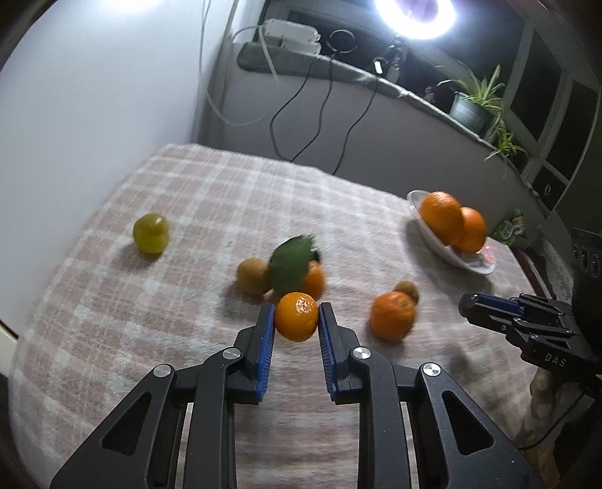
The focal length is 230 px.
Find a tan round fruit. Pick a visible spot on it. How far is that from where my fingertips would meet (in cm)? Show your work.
Where the fingertips would meet: pixel (296, 310), depth ≈ 13.1 cm
Tan round fruit: pixel (253, 275), depth ≈ 15.9 cm
Forward = object depth - fingertip depth = 15.9 - 13.1 = 2.8 cm
Right of the fingertips ≈ -3.0 cm
Down from the fingertips ≈ -1.7 cm
Distance = sqrt(forward^2 + right^2 + down^2) = sqrt(2.8^2 + (-3.0)^2 + (-1.7)^2) = 4.4 cm
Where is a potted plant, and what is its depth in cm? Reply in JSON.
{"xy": [472, 107], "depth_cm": 48.3}
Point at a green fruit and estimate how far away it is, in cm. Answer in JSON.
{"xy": [150, 232], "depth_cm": 15.5}
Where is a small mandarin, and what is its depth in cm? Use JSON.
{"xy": [297, 317], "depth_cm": 10.8}
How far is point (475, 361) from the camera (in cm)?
16.6
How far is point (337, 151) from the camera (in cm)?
58.3
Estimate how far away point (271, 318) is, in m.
0.107
